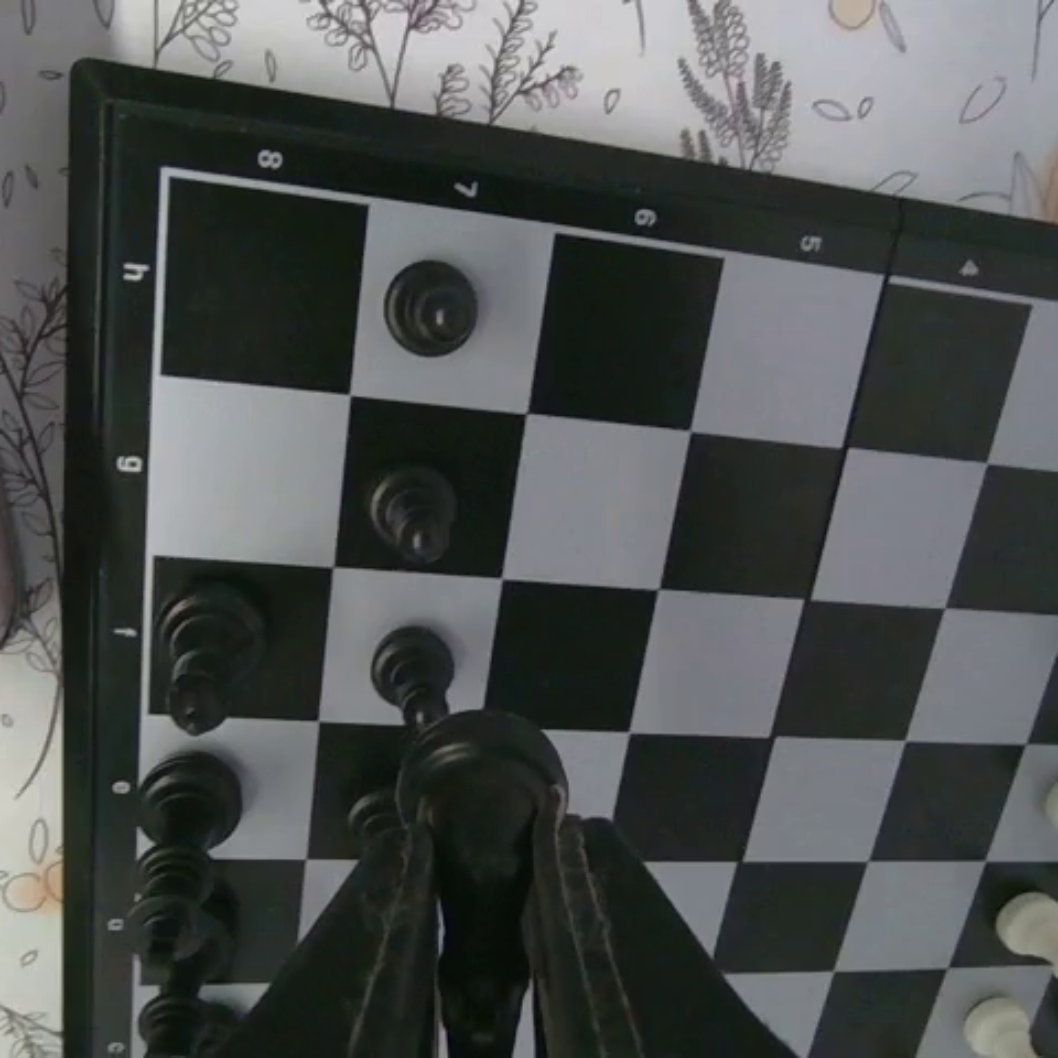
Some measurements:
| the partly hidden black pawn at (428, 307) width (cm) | 1.5 |
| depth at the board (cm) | 18.2 |
